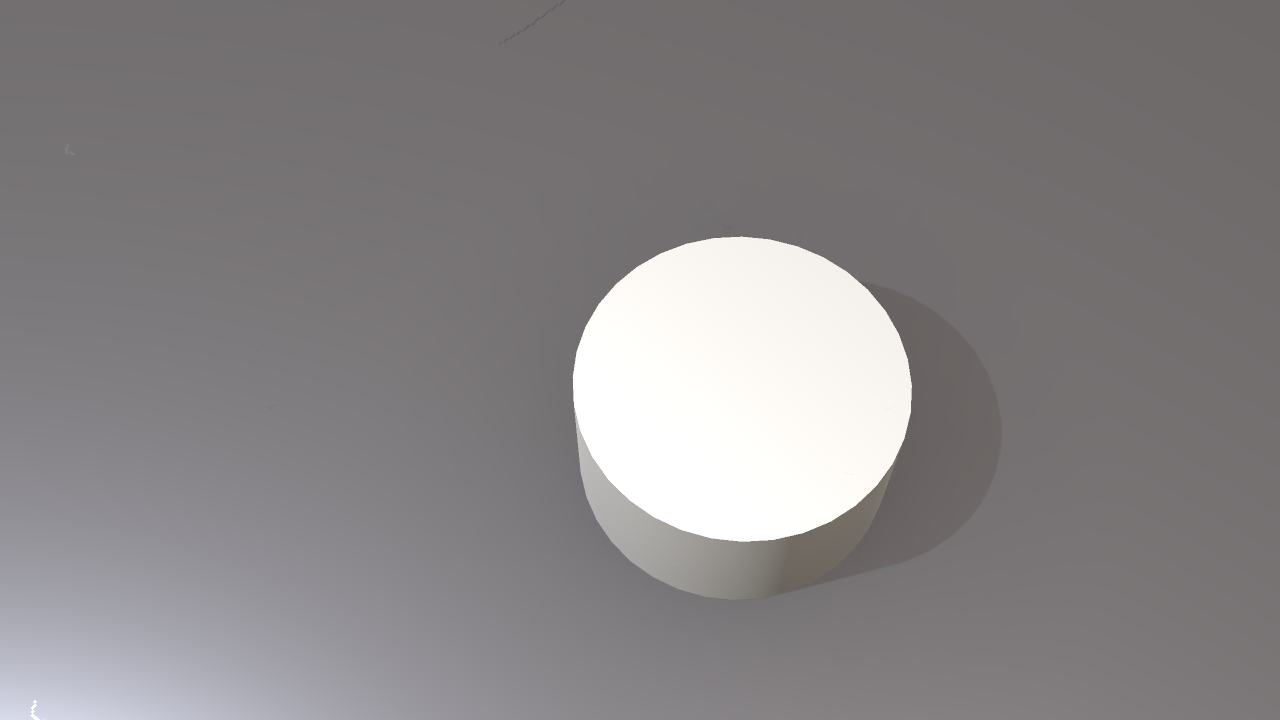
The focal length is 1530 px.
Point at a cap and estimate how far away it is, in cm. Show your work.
Location: (739, 415)
Endpoints: (742, 237), (742, 598)
Apparent span = 598 - 237 = 361 px
True span ≈ 5.8 cm
Distance = focal length × true span / apparent span = 1530 × 5.8 / 361 = 24.6 cm
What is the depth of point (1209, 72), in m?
0.30
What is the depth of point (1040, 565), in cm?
25.2
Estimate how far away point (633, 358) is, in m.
0.24
